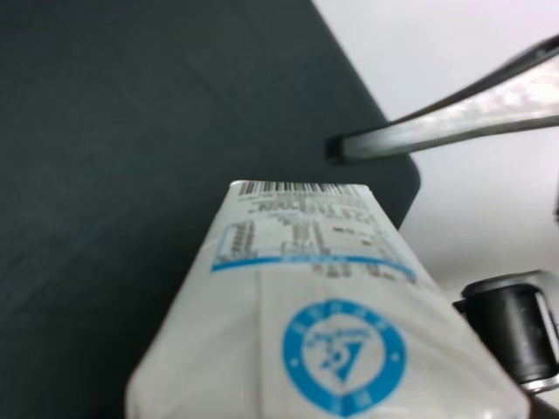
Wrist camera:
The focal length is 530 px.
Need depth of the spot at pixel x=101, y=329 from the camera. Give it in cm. around 37 cm
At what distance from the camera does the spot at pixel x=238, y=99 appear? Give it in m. around 0.52 m
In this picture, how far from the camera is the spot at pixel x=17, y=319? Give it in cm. around 34 cm
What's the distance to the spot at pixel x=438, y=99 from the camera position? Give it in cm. around 66 cm
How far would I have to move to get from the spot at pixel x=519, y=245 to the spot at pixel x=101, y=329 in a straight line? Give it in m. around 0.59 m
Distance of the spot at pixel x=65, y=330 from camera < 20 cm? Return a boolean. false
